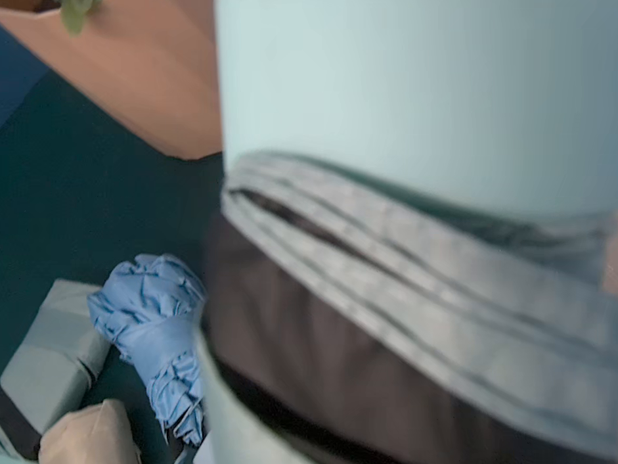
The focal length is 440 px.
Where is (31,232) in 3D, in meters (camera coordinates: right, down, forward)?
(-0.282, 0.004, 0.521)

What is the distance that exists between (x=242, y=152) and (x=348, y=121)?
1.8 centimetres

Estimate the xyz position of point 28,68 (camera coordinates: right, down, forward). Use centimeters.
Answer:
(-33.6, -18.3, 63.6)

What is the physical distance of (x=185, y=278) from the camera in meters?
0.38

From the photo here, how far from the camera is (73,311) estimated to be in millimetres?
425

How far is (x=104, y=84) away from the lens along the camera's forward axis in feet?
1.34

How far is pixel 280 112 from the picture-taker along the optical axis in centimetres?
6.0

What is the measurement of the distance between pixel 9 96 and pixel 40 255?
0.23 meters

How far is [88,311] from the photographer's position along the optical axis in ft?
1.38

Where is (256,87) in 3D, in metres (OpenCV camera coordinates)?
(-0.006, -0.017, 0.061)

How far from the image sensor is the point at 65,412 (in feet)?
1.29

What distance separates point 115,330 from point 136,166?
209 millimetres

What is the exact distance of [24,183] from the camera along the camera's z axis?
0.56 metres

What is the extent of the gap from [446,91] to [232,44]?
0.03 m

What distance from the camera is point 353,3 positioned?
0.05 m

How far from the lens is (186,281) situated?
38.2 cm
